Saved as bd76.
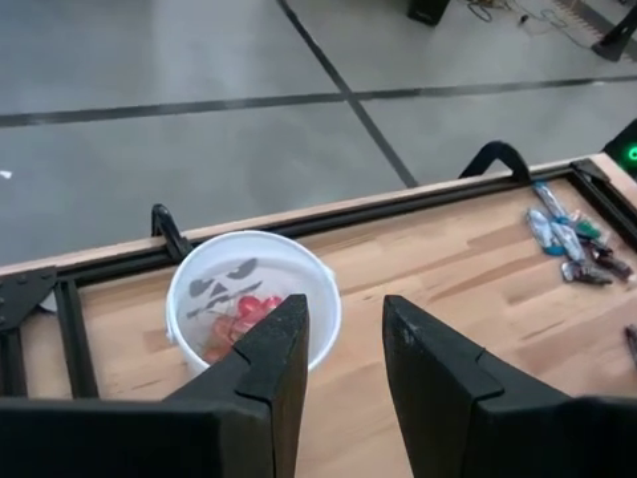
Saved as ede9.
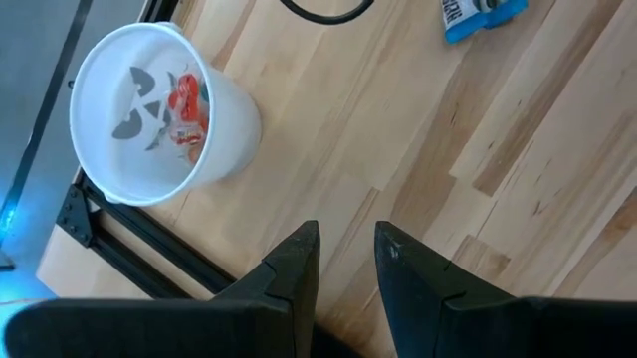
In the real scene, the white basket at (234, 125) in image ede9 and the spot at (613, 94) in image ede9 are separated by 0.32 m, point to point.
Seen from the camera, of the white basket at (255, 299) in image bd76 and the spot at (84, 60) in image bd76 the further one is the spot at (84, 60) in image bd76.
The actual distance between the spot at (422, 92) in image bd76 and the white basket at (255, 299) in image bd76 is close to 2.50 m.
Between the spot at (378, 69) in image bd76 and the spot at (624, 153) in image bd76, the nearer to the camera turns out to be the spot at (624, 153) in image bd76.
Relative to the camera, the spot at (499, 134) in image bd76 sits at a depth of 2.60 m.
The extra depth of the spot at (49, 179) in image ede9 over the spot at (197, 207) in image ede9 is 1.23 m.
